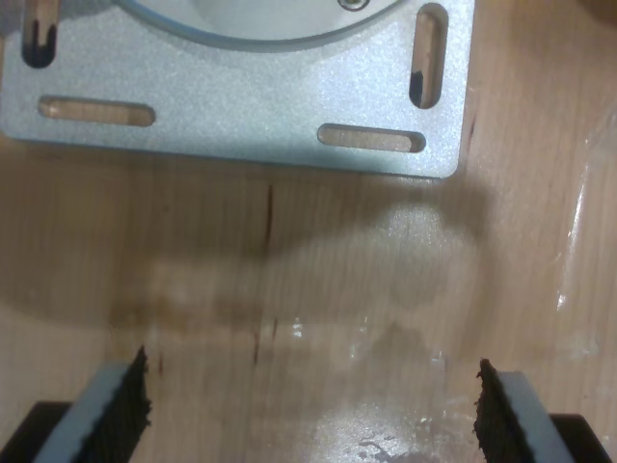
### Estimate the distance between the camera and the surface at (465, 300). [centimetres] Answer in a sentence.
The distance from the camera to the surface at (465, 300) is 18.2 cm.

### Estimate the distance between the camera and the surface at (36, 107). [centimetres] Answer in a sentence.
The distance from the camera to the surface at (36, 107) is 16.1 cm.

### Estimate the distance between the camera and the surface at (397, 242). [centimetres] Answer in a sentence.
The distance from the camera to the surface at (397, 242) is 17.9 cm.

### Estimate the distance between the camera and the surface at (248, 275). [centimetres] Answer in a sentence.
The distance from the camera to the surface at (248, 275) is 17.5 cm.

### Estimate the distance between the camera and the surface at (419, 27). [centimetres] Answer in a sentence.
The distance from the camera to the surface at (419, 27) is 17.2 cm.

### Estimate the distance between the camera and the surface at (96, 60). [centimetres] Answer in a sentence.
The distance from the camera to the surface at (96, 60) is 16.1 cm.

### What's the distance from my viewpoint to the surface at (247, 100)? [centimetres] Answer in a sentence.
The surface at (247, 100) appears at a camera distance of 16.6 cm.

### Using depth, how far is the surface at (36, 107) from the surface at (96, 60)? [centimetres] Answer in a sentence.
Measured in 3D, the distance from the surface at (36, 107) to the surface at (96, 60) is 2.1 cm.

